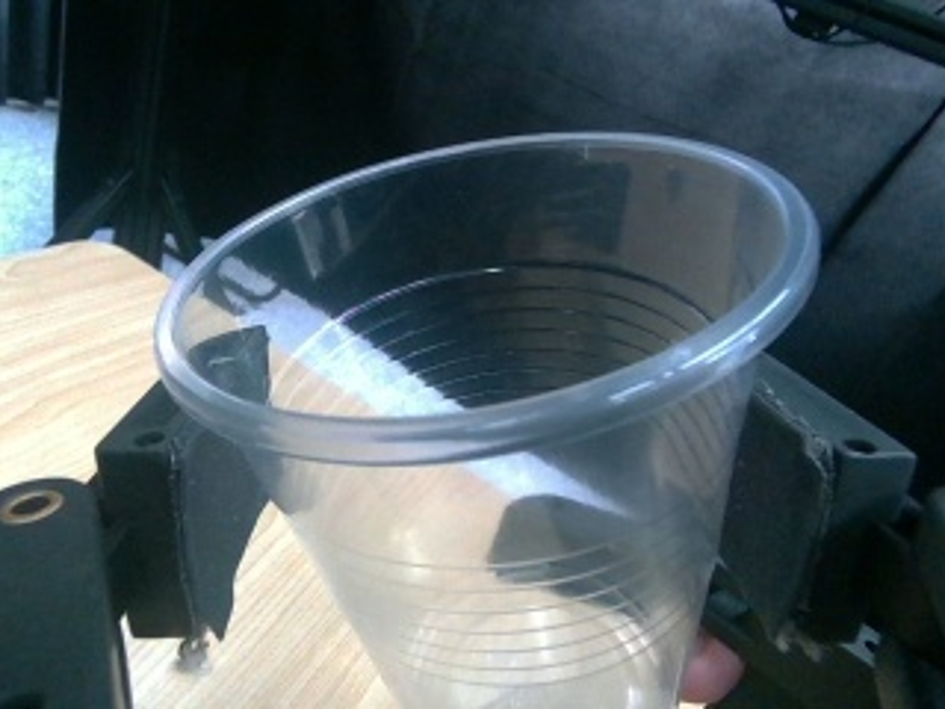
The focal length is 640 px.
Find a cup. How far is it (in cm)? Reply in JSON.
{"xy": [465, 338], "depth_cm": 14.9}
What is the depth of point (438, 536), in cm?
6.9
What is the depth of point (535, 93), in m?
1.060
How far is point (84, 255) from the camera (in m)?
0.450
